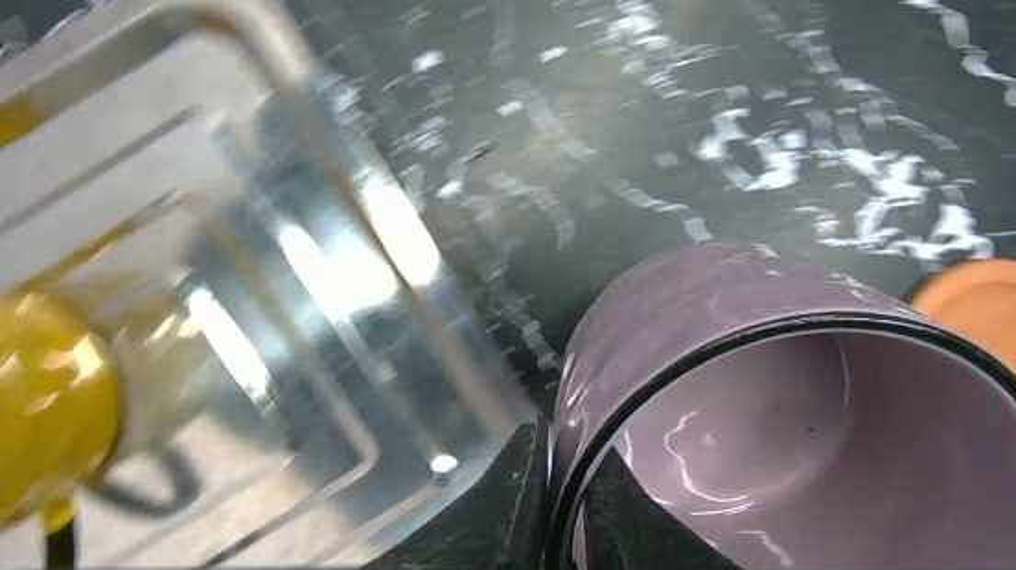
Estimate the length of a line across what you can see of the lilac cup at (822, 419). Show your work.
Real size: about 7.6 cm
Endpoints: (550, 484), (1012, 375)
Size in pixels = sqrt((1012 - 550)^2 + (484 - 375)^2) = 475 px
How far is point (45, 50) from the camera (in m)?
0.255
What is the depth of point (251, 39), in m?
0.264
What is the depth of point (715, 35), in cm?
28.7
